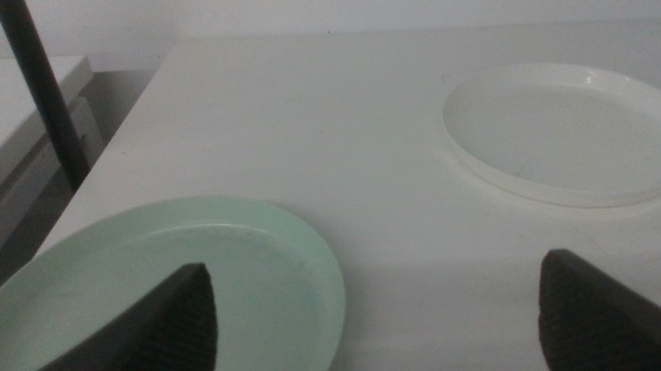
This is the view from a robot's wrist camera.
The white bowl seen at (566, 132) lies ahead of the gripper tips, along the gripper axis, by thirty-one centimetres.
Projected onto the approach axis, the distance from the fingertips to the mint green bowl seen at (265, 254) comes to nineteen centimetres.
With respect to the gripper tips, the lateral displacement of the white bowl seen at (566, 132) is sixteen centimetres right.
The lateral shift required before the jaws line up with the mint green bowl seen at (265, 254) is six centimetres left.
